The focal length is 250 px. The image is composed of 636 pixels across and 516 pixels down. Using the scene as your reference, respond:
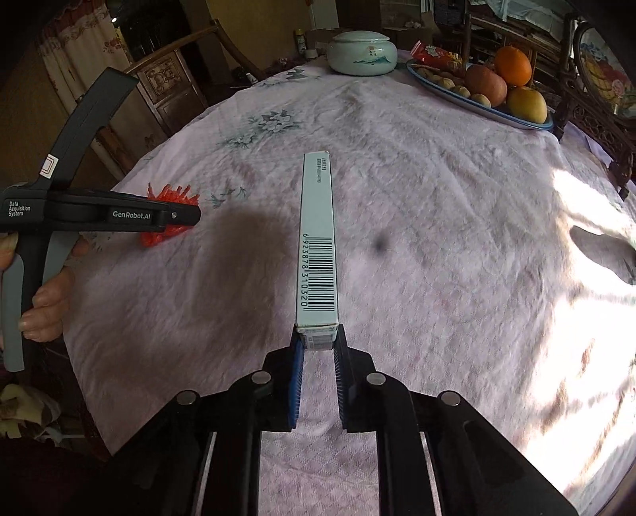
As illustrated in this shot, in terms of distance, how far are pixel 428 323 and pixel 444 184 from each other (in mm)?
131

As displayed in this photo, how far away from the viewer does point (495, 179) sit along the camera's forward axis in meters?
0.190

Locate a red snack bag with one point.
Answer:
(436, 54)

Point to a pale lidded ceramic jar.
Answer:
(361, 49)

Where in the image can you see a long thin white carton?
(317, 238)

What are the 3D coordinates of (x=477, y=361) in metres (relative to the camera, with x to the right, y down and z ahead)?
(0.101, 0.059, 0.125)

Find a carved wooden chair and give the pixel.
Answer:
[166,79]

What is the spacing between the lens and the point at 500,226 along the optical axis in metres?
0.166

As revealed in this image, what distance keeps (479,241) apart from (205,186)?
10.61 inches

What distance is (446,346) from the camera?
13.4cm

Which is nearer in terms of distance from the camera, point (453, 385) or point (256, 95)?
point (453, 385)

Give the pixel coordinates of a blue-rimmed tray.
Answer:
(529,122)

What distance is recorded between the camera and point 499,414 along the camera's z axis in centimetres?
10.4

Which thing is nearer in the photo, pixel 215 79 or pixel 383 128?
pixel 383 128

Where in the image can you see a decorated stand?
(595,59)

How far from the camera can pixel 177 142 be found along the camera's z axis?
0.265 metres

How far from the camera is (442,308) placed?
0.146m

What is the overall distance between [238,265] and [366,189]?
123 mm

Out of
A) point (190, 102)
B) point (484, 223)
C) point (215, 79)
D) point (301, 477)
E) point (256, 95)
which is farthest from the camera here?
point (215, 79)

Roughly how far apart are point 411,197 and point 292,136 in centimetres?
15.5

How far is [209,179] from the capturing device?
0.785 ft

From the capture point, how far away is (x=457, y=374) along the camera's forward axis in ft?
0.408

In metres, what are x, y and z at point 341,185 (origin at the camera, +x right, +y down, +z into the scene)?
(0.019, -0.074, 0.204)
